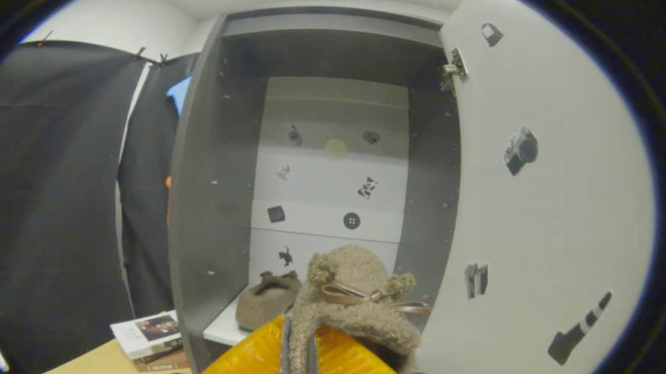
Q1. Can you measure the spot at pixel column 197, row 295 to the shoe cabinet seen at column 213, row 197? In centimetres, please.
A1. About 17.5 centimetres, straight-line.

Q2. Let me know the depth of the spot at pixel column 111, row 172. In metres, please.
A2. Depth: 0.749 metres.

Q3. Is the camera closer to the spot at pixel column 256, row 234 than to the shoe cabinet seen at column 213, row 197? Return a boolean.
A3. False

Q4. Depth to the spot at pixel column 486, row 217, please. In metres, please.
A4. 0.234 metres.

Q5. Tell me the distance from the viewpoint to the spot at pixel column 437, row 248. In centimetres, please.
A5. The spot at pixel column 437, row 248 sits about 34.1 centimetres away.

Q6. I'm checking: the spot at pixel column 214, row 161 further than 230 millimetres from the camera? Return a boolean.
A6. True

